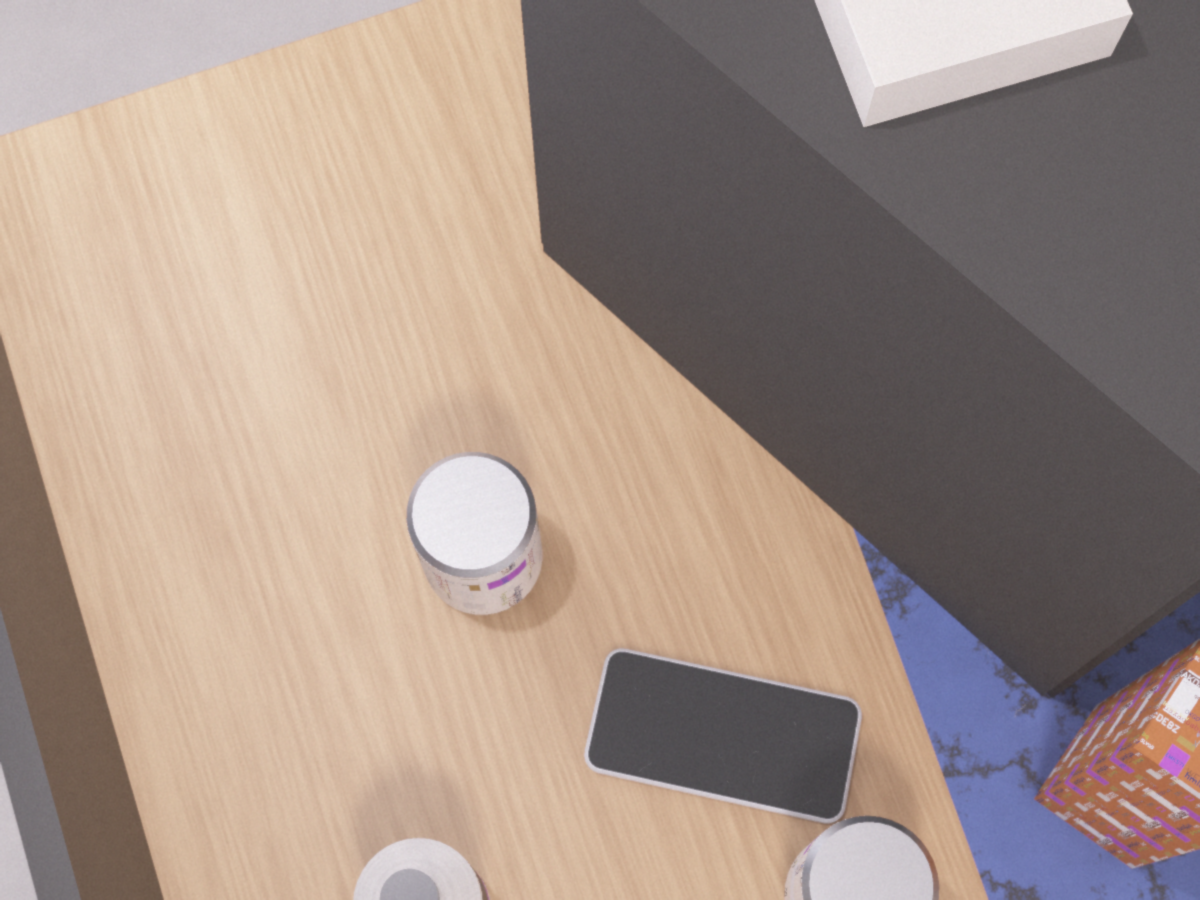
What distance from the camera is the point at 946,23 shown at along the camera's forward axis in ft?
2.581

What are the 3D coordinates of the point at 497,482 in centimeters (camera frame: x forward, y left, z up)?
(108.3, 5.8, -1.8)

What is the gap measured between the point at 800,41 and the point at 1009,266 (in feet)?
0.441

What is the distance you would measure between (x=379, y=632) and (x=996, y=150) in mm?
528

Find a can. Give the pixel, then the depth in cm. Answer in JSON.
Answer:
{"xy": [476, 532], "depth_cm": 107.5}

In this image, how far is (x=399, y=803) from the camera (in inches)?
44.91

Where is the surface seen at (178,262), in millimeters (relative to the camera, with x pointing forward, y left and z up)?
(1241, 274, 122)

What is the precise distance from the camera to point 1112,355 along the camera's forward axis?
785 millimetres

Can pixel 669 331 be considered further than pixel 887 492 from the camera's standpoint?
Yes

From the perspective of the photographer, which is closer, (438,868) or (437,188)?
(438,868)

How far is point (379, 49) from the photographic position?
128.4 centimetres

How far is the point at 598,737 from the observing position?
3.751 feet

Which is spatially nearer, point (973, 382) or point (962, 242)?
point (962, 242)

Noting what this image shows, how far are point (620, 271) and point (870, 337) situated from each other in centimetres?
25.7

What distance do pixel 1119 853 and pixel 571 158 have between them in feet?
1.683

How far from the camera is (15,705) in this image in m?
0.959

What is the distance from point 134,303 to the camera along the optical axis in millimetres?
1233

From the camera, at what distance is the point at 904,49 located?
783 mm
